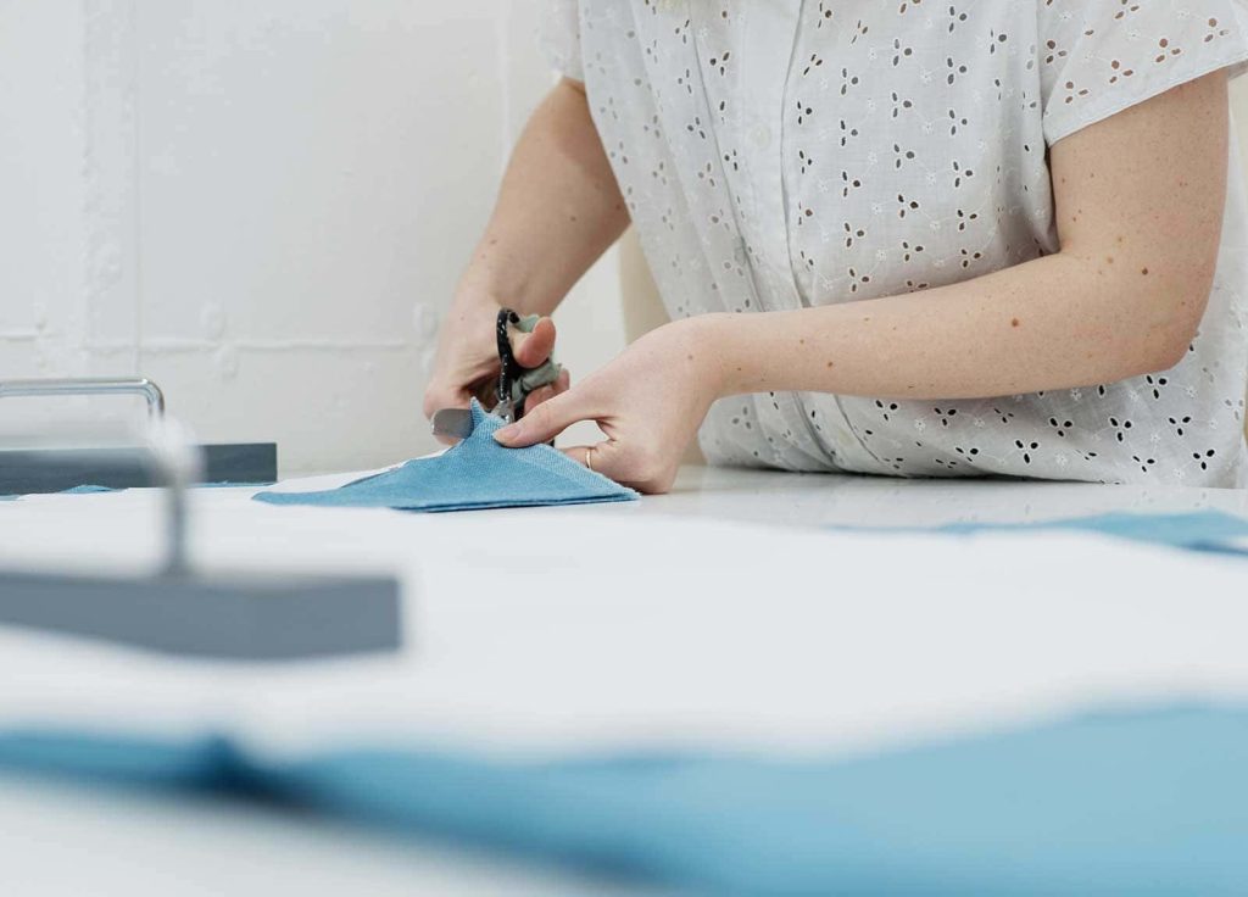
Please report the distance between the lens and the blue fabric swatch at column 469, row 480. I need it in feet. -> Approximately 3.3 ft.
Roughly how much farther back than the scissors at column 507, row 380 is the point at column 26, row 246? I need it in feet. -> Approximately 0.9 ft.
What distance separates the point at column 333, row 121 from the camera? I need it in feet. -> Approximately 5.3 ft.
